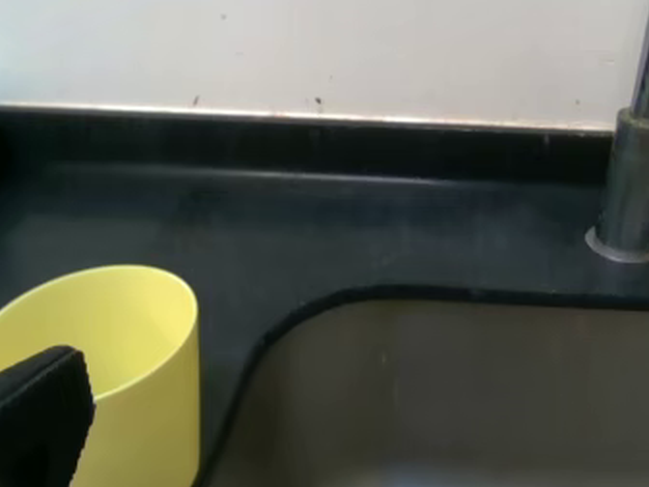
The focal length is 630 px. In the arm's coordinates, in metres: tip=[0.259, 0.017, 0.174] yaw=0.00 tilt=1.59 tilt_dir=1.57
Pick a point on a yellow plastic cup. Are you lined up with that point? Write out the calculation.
Yellow plastic cup: pixel (116, 312)
Spot straight below the gripper: below the picture
Error right in the picture ≈ -0.124 m
Error up in the picture ≈ 0.138 m
Picture right, in the arm's axes = (cos(yaw), sin(yaw)) = (cos(0.00), sin(0.00)) = (1.000, 0.000)
Picture up, in the arm's axes = (-sin(yaw), cos(yaw)) = (0.000, 1.000)
Move = error right × picture right + error up × picture up = -0.124 × (1.000, 0.000) + 0.138 × (0.000, 1.000) = (-0.124, 0.138) m
Goal = tip + move = (0.259, 0.017) + (-0.124, 0.138) = (0.135, 0.155) m
Length of the move = √((-0.124)² + 0.138²) = 0.186 m
Lined up (within 0.02 m)? 0.186 ≥ 0.02, so no
